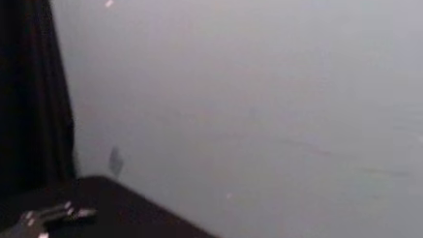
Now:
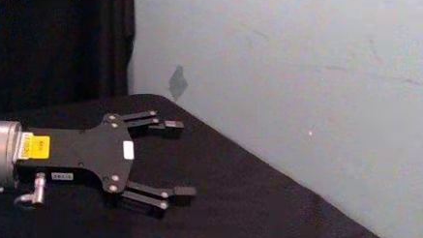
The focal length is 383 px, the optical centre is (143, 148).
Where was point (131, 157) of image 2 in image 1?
out of view
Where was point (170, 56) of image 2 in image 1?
[106, 139]
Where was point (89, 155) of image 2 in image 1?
out of view
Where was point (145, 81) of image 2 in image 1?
[89, 163]
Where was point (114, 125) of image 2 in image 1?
[31, 222]
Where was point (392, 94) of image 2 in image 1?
[279, 154]
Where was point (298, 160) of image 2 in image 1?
[224, 221]
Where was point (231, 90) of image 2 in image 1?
[160, 164]
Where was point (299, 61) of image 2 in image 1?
[206, 134]
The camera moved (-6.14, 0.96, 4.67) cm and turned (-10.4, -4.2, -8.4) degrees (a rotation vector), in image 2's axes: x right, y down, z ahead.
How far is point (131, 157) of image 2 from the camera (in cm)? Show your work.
Match in image 1: out of view, so can't triangulate
Depth by eye ≈ 32.3 cm
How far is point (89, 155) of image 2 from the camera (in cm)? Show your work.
Match in image 1: out of view, so can't triangulate
Depth by eye ≈ 32.0 cm
